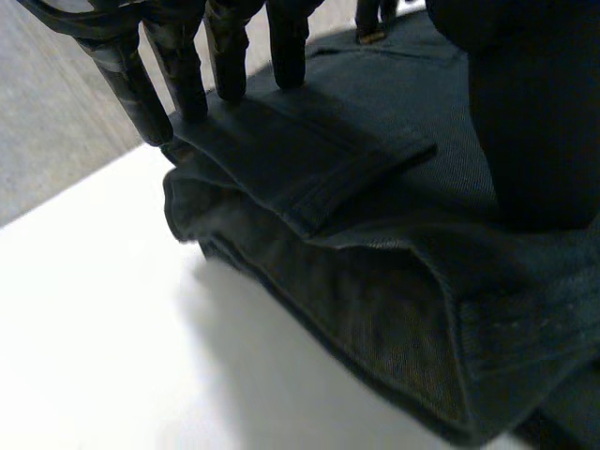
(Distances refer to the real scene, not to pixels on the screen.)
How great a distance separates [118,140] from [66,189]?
0.363 feet

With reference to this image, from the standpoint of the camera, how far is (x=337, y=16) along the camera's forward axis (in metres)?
0.77

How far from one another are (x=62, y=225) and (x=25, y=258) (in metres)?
0.06

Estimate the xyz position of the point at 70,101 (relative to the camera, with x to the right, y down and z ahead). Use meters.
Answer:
(-0.341, -0.187, 0.540)

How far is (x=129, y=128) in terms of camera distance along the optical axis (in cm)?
59.7

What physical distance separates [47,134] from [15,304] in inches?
13.76

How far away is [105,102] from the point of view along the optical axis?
22.33 inches

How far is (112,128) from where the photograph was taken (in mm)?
582

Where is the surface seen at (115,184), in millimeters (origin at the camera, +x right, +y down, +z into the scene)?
(-229, -54, 452)

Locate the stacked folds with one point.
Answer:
[375,244]

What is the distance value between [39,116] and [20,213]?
0.14m

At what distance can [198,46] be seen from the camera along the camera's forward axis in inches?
24.59

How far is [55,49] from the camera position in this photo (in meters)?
0.52

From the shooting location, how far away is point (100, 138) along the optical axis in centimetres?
57.5

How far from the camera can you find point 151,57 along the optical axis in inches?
23.06
